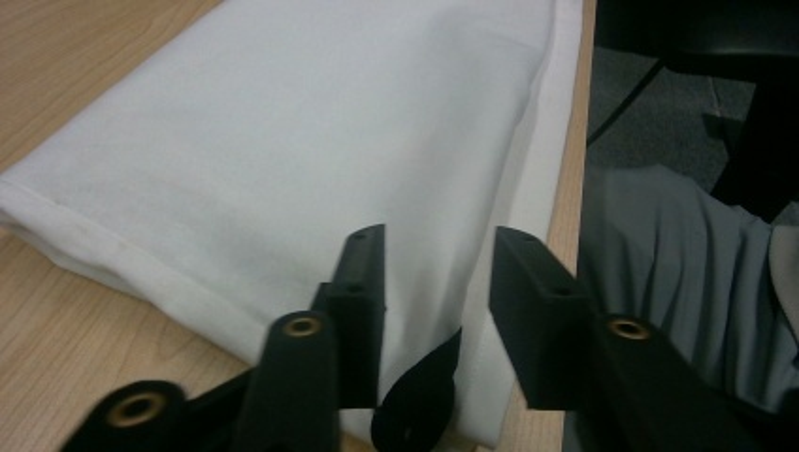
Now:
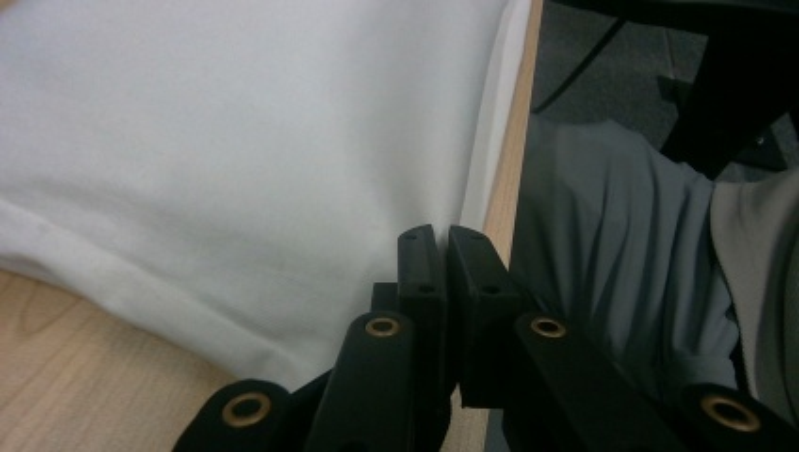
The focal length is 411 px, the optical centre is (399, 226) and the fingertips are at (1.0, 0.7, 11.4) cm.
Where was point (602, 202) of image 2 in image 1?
[653, 245]
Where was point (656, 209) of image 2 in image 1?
[711, 253]
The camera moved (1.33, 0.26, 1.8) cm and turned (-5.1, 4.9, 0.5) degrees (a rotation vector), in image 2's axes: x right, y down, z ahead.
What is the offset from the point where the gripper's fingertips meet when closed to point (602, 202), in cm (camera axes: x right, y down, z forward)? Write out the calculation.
Same point in image 1: (653, 245)
Lens distortion: small
Corrected for the turn = (653, 245) rotated by (5.1, -4.9, -0.5) degrees = (607, 206)
Parallax in x = 607 - 602 = 5 px, too small to triangulate
Depth by eye ≈ 29.9 cm
Right of the camera = (x - centre x) * depth / focal length = (602 - 399) * 29.9 / 411 = 14.8 cm
Down from the camera = (y - centre y) * depth / focal length = (202 - 226) * 29.9 / 411 = -1.7 cm
From the fingertips = (right, down, depth) - fingertips = (14.8, -1.7, 29.9) - (1.0, 0.7, 11.4) = (13.8, -2.4, 18.5) cm
Is that point where the fingertips would close? no
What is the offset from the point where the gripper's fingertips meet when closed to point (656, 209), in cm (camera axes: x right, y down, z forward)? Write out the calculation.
Same point in image 1: (711, 253)
Lens distortion: small
Corrected for the turn = (711, 253) rotated by (5.1, -4.9, -0.5) degrees = (658, 213)
Parallax in y = 213 - 209 = 4 px, too small to triangulate
Depth by eye ≈ 30.1 cm
Right of the camera ≈ 19.0 cm
Down from the camera ≈ -1.2 cm
From the fingertips = (right, down, depth) - fingertips = (19.0, -1.2, 30.1) - (1.0, 0.7, 11.4) = (18.0, -1.9, 18.7) cm
Is that point where the fingertips would close? no
